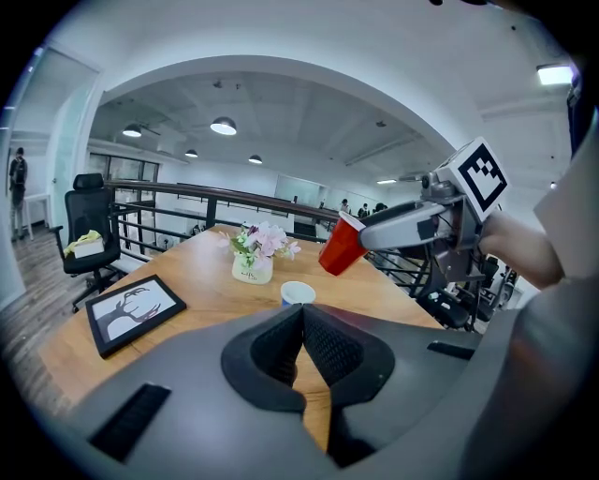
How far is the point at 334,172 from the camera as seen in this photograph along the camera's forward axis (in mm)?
5415

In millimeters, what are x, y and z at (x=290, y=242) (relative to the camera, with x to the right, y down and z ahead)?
(-60, 27, 882)

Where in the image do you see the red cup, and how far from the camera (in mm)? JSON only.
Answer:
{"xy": [342, 245], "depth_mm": 175}

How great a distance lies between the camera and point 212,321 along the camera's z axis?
24.2cm

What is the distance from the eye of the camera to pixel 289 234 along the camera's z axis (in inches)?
43.88

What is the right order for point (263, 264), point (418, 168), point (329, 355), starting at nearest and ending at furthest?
point (329, 355) < point (263, 264) < point (418, 168)

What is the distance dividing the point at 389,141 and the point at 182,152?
727.4 centimetres

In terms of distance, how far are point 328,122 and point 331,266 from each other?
15.029ft

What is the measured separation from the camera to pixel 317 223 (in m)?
6.404

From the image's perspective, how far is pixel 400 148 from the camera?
10.858 ft

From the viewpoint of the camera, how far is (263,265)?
0.327 meters

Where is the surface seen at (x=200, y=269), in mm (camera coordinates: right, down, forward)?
(-313, 99, 387)

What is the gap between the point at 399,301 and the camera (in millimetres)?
462

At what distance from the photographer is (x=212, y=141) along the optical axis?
4.283 meters

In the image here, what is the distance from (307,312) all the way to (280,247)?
0.895ft

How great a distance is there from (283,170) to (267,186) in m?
0.919

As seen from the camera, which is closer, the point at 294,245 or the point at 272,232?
the point at 272,232

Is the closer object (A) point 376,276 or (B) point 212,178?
(A) point 376,276
